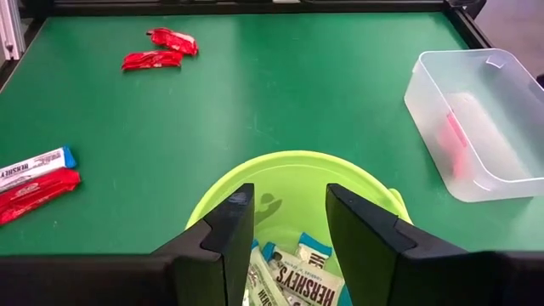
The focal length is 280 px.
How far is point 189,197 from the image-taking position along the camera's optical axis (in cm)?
30.2

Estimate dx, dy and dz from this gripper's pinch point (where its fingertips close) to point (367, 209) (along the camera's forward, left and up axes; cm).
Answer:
(-2.7, -1.8, 0.1)

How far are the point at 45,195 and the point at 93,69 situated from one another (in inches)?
8.38

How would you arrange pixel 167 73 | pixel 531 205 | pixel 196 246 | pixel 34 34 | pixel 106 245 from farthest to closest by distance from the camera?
pixel 34 34 > pixel 167 73 > pixel 531 205 > pixel 106 245 > pixel 196 246

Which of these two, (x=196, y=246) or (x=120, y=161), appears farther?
(x=120, y=161)

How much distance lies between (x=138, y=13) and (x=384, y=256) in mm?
572

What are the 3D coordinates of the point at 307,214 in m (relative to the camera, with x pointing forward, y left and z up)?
(0.256, -0.034, -0.058)

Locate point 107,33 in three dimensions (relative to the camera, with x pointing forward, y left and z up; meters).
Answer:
(0.463, 0.275, 0.200)

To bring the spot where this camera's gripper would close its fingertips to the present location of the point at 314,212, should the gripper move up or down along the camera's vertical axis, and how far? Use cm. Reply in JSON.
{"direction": "down", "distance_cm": 3.5}

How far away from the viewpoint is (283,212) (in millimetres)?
260

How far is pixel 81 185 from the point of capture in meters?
0.306

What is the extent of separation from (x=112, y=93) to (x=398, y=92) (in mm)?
407

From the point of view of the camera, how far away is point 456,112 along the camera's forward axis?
14.92 inches

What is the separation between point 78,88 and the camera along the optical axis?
38.8cm

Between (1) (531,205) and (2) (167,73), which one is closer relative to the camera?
(1) (531,205)

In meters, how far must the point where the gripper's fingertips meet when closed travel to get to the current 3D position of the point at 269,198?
0.131

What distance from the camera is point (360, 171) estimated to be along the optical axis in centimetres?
19.4

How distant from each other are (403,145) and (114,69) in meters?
0.424

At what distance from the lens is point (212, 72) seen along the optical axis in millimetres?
413

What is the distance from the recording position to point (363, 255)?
77 millimetres

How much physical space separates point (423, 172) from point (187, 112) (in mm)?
306

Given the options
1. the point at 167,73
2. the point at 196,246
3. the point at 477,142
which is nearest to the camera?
the point at 196,246

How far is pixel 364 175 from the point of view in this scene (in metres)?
0.192

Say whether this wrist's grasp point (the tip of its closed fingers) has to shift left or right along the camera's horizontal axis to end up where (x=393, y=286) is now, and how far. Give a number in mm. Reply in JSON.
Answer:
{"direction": "right", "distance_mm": 18}

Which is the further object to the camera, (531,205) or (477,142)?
(477,142)

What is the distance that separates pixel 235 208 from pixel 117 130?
328mm

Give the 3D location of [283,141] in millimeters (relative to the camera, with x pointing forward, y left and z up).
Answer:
(347, -16, 13)
